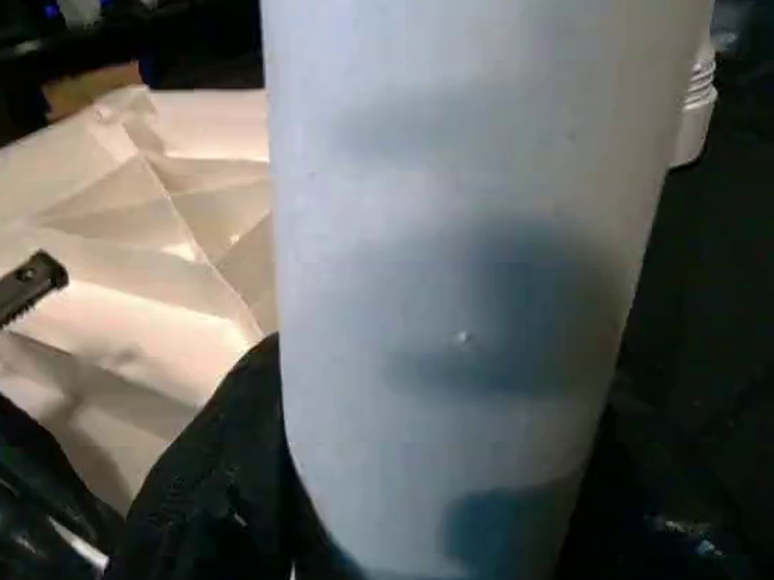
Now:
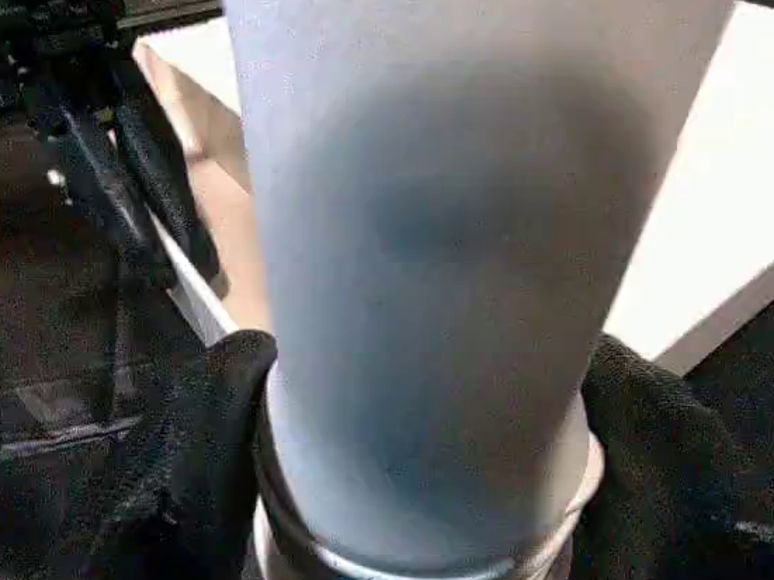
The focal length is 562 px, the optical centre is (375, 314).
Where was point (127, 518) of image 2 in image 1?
on the gripper
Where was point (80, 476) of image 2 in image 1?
out of view
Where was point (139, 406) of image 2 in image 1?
out of view
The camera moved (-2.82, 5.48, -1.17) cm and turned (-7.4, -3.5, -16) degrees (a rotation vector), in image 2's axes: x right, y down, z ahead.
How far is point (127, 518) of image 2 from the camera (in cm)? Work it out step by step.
In image 1: it moves with the camera, so can't triangulate
Depth ≈ 5.9 cm
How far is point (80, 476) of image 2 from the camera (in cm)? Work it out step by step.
In image 1: out of view, so can't triangulate
Depth ≈ 17.7 cm
